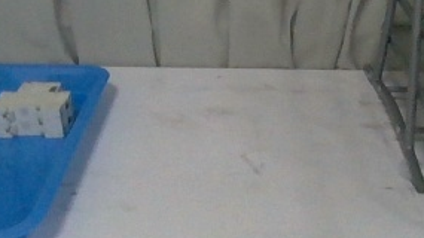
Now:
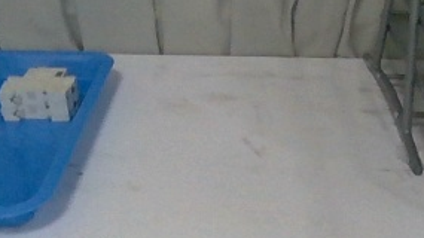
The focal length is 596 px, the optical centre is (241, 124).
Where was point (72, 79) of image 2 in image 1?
[66, 94]
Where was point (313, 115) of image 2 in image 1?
[313, 130]
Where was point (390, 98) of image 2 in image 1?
[392, 112]
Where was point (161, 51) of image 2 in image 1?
[158, 63]
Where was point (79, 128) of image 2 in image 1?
[74, 145]
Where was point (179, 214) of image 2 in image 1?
[176, 237]
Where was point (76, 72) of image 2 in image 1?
[71, 86]
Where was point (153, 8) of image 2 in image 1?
[150, 20]
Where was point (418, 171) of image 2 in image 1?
[421, 189]
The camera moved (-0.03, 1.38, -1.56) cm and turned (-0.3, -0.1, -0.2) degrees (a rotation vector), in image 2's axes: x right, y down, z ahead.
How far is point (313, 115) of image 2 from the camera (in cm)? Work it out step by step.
Match in image 1: (313, 130)
Lens distortion: small
Without the rotation = (313, 130) rotated by (0.3, 0.1, 0.2) degrees = (314, 127)
Disparity in y = 127 − 115 = 12 px
Pixels from centre = 127 − 124 = 3 px
Depth = (focal length × move down − pixels from centre × move ahead) ÷ disparity = (596 × 1.38 − 3 × (-1.56)) ÷ 12 = (822.48 − (-4.68)) ÷ 12 = 827.16 ÷ 12 = 68.9 cm
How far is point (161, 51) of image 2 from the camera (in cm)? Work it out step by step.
Match in image 1: (158, 63)
Lens distortion: small
Without the rotation = (158, 63) rotated by (0.3, 0.1, 0.2) degrees = (159, 60)
Disparity in y = 60 − 51 = 9 px, too small to triangulate
Depth by eye ≈ 82.1 cm
